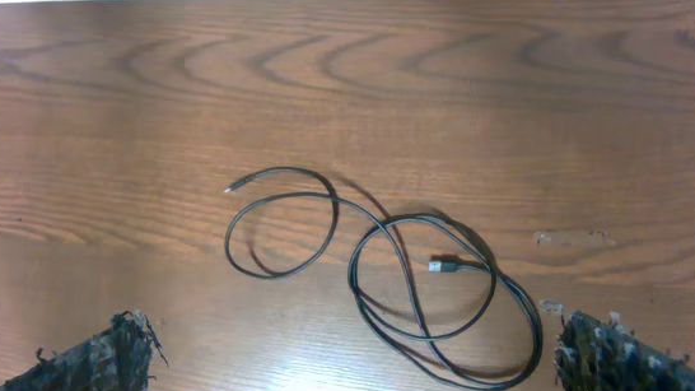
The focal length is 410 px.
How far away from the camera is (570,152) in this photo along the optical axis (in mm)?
463

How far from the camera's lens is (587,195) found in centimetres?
45.2

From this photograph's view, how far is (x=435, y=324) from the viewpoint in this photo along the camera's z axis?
0.450 m

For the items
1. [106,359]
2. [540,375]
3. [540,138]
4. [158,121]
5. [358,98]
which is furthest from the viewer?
[158,121]

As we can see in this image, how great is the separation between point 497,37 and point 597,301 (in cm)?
31.9

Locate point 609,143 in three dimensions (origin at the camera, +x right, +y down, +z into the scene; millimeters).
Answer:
(290, -58, 459)

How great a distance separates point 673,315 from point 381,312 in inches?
11.77

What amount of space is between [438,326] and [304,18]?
41.5cm

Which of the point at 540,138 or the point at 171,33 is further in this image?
the point at 171,33

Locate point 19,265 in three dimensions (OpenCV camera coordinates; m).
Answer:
(-0.435, 0.093, 0.537)

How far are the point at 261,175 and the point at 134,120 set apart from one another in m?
0.200

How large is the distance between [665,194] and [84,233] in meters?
0.690

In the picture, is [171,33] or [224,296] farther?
[171,33]

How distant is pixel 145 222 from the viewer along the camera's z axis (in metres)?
0.522

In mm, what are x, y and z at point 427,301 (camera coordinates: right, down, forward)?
(88, 117, 455)

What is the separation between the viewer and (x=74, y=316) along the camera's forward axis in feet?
1.680

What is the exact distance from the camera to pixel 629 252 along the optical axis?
0.435 metres

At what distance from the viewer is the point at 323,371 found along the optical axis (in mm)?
457

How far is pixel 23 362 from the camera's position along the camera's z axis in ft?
1.674

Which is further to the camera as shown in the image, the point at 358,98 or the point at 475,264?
the point at 358,98

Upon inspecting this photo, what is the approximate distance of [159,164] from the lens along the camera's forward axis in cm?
53.4

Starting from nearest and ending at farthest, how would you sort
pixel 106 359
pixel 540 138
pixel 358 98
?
1. pixel 106 359
2. pixel 540 138
3. pixel 358 98

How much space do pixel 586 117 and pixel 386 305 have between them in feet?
1.011
